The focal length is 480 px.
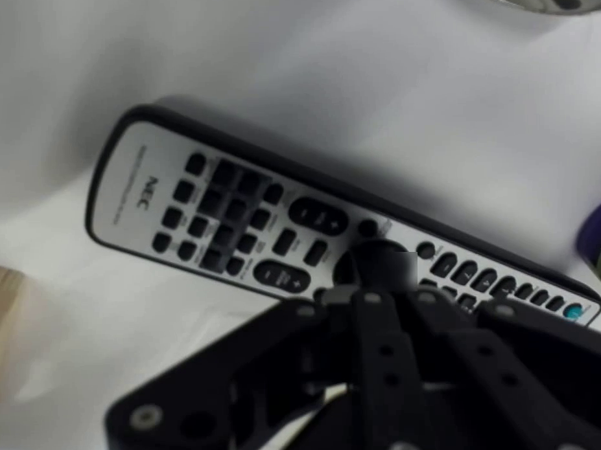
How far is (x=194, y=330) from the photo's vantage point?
0.218 metres

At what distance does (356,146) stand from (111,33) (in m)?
0.087

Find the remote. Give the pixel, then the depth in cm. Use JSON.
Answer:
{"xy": [246, 210], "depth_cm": 15.6}

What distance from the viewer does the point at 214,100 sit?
15.4 centimetres

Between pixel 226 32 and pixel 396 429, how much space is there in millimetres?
118

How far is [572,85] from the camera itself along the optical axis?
0.544 ft

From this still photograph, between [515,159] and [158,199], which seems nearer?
[158,199]

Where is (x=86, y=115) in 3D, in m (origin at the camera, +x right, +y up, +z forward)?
(-0.069, 0.036, 0.151)

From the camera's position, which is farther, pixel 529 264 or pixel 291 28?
pixel 529 264

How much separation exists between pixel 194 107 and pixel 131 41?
1.06 inches

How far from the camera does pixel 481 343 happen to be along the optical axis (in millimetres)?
101

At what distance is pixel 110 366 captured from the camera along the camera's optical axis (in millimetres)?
227

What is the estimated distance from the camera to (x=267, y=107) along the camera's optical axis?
15.7 cm

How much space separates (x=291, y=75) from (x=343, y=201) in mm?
44

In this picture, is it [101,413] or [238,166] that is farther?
[101,413]

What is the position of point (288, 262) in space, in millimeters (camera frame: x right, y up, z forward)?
(-5, -13, 170)

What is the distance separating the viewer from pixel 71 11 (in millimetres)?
133

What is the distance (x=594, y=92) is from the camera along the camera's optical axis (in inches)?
6.63
